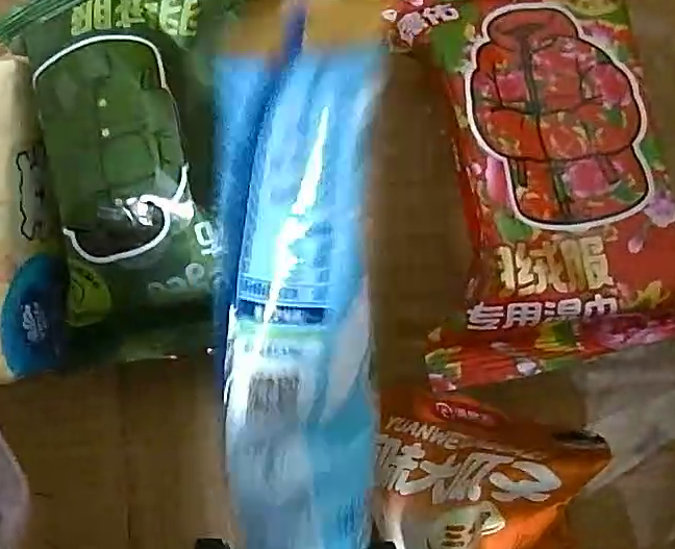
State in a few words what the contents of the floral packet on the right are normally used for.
Wiping down jackets clean
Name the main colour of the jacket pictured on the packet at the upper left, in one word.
Green
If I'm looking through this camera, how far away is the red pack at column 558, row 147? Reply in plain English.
In camera coordinates, the red pack at column 558, row 147 has a depth of 14.6 centimeters.
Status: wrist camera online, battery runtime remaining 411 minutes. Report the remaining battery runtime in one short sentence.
The remaining battery runtime is 411 minutes.
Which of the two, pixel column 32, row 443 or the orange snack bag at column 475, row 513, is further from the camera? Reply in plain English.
Of pixel column 32, row 443 and the orange snack bag at column 475, row 513, the more distant from the viewpoint is pixel column 32, row 443.
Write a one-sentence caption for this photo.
A shiny blue packet stands out in front of several colourful packets on a brown surface.
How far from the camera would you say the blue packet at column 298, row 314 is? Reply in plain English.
Looking through the camera, the blue packet at column 298, row 314 is about 11.0 centimeters away.
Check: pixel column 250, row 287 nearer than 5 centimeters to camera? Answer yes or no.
no
